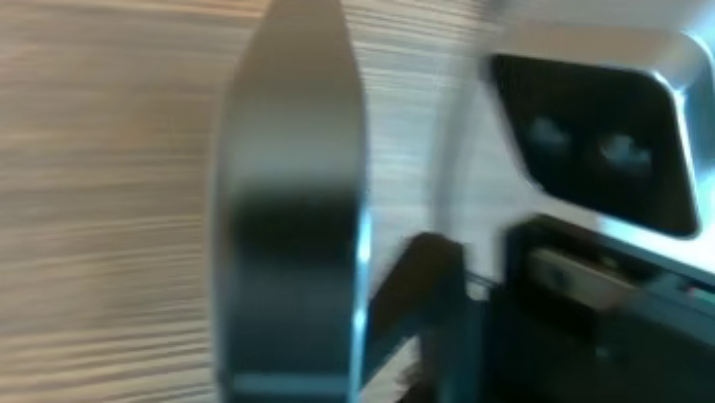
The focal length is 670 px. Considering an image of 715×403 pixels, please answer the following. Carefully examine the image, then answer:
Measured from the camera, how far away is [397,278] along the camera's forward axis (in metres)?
0.176

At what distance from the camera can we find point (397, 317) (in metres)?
0.167

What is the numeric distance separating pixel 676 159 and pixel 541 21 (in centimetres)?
3.6

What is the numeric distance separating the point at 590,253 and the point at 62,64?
18.7cm

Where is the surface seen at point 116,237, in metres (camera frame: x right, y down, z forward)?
(-0.095, 0.014, 0.256)

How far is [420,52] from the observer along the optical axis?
0.332 metres

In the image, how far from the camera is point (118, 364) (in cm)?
26.3

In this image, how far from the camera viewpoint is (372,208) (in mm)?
329

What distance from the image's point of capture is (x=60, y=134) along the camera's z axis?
9.39 inches

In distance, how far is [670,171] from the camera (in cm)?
12.3

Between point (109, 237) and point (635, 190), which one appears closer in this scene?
point (635, 190)

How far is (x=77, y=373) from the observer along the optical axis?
0.829ft

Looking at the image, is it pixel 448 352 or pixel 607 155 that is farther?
pixel 448 352

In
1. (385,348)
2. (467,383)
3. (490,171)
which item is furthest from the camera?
(490,171)

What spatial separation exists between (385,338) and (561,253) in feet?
0.164

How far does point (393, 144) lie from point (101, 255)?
0.485 ft

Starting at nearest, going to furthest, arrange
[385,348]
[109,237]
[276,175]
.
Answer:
[276,175] < [385,348] < [109,237]

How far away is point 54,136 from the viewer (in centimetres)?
23.7

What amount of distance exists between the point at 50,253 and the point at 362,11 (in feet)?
0.560

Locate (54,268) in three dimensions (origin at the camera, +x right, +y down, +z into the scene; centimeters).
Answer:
(-11.5, 2.5, 24.3)

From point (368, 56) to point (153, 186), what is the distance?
0.384ft

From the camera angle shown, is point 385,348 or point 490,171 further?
point 490,171

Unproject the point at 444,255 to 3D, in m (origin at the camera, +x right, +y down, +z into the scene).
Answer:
(0.023, 0.015, 0.177)
